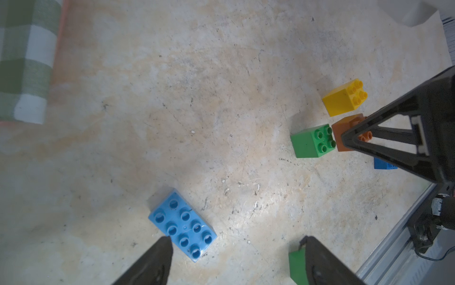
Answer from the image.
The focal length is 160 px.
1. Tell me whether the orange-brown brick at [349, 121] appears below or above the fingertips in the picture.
Above.
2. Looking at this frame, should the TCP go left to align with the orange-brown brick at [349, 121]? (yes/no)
No.
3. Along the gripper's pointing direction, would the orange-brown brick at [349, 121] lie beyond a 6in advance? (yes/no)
No.
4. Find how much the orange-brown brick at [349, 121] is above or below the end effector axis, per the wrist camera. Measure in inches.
Up 1.5in.
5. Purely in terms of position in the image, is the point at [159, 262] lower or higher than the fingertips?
Lower.
